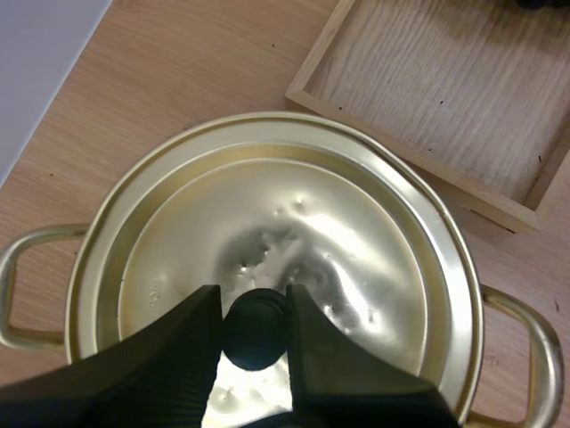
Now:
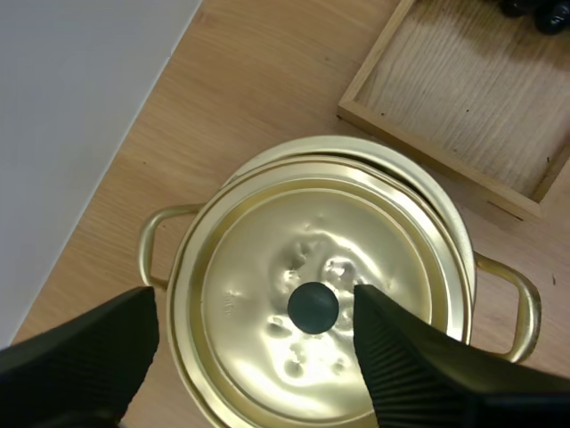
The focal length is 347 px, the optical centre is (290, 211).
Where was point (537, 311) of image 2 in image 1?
[558, 362]
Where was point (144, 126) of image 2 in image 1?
[52, 129]
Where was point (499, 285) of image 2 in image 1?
[491, 315]
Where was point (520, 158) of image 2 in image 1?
[507, 157]
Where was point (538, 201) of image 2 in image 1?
[534, 209]
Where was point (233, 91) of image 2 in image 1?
[162, 86]
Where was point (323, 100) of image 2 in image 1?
[270, 94]
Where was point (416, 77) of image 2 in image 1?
[379, 64]
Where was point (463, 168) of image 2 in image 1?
[440, 170]
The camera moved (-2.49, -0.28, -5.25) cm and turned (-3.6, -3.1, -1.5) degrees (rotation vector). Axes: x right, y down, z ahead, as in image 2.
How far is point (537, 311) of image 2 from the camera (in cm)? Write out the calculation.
Same point in image 1: (558, 362)
Lens distortion: small
Without the rotation = (558, 362) rotated by (3.6, 3.1, 1.5) degrees = (578, 350)
Disparity in x = 578 − 537 = 41 px
Pixels from centre = 578 − 290 = 288 px
Depth = (focal length × move right − pixels from centre × move ahead) / disparity = (347 × (-2.49) − 288 × (-5.25)) / 41 = (-864.03 − (-1512)) / 41 = 647.97 / 41 = 15.8 cm
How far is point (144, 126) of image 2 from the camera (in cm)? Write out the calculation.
Same point in image 1: (52, 129)
Lens distortion: small
Without the rotation = (52, 129) rotated by (3.6, 3.1, 1.5) degrees = (77, 103)
Disparity in x = 77 − 144 = -67 px
Pixels from centre = 77 − 290 = -213 px
Depth = (focal length × move right − pixels from centre × move ahead) / disparity = (347 × (-2.49) − (-213) × (-5.25)) / (-67) = (-864.03 − 1118.25) / (-67) = -1982.28 / (-67) = 29.6 cm
